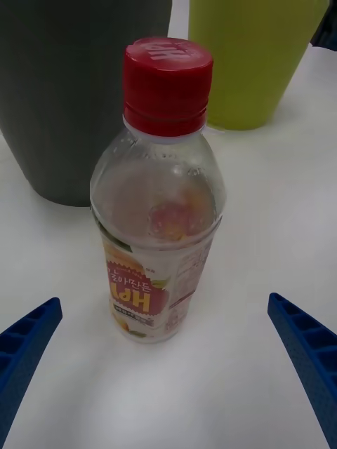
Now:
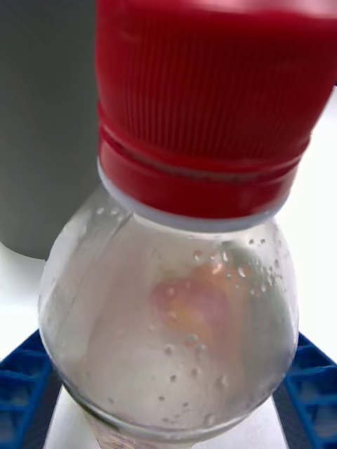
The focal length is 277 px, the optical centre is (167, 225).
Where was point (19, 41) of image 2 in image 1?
[63, 36]
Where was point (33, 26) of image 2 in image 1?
[73, 26]
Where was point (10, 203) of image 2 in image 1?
[48, 156]
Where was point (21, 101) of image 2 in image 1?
[61, 78]
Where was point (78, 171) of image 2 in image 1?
[100, 132]
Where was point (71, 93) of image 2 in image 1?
[97, 72]
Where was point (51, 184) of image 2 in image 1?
[80, 141]
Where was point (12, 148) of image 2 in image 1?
[53, 113]
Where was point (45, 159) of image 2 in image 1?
[76, 122]
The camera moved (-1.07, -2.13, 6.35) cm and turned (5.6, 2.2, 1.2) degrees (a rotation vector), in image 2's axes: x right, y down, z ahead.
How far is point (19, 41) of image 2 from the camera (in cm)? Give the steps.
In image 1: (63, 36)
Lens distortion: small
With the camera's turn undone = (63, 36) rotated by (-5.6, -2.2, -1.2) degrees = (54, 73)
Parallax in x = 54 - 19 = 35 px
Pixels from centre = 54 - 167 = -113 px
Depth = (focal length · move right - pixels from centre · move ahead) / parallax = (277 · (-1.07) - (-113) · 6.35) / 35 = (-296.39 - (-717.55)) / 35 = 421.16 / 35 = 12.0 cm
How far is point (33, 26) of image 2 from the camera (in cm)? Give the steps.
In image 1: (73, 26)
Lens distortion: small
With the camera's turn undone = (73, 26) rotated by (-5.6, -2.2, -1.2) degrees = (63, 64)
Parallax in y = 64 - 26 = 38 px
Pixels from centre = 64 - 225 = -161 px
Depth = (focal length · move down - pixels from centre · move ahead) / parallax = (277 · (-2.13) - (-161) · 6.35) / 38 = (-590.01 - (-1022.35)) / 38 = 432.34 / 38 = 11.4 cm
